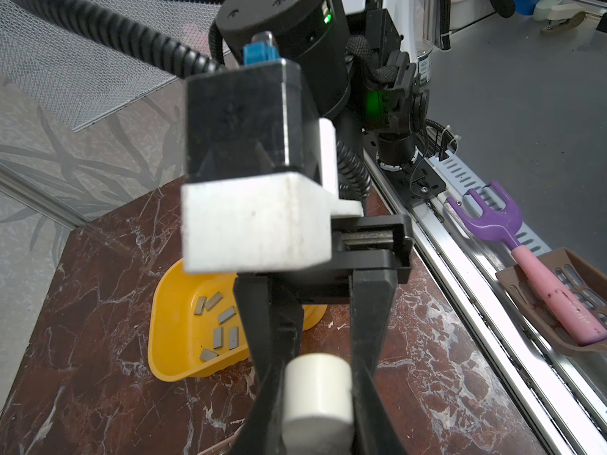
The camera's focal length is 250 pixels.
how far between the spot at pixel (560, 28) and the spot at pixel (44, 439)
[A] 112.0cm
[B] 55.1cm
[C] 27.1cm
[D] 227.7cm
A
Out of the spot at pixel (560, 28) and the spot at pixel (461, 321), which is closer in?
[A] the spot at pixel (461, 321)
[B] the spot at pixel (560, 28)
A
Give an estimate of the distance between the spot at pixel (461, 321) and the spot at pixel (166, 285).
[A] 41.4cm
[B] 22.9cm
A
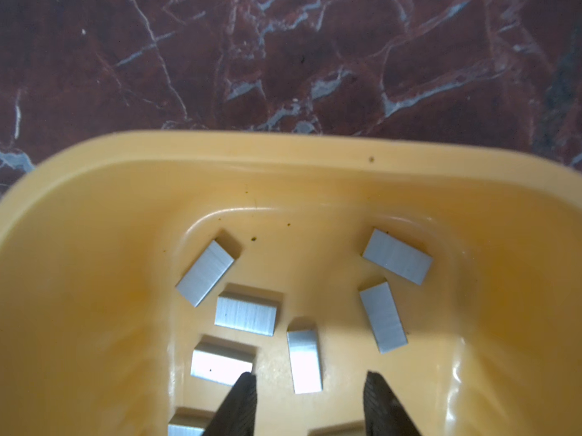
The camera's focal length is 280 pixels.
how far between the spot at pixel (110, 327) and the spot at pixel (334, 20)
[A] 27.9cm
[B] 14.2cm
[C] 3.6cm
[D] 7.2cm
B
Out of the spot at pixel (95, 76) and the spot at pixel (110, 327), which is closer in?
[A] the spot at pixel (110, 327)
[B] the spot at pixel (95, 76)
A
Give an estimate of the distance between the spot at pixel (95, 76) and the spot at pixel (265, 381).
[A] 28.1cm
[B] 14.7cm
B
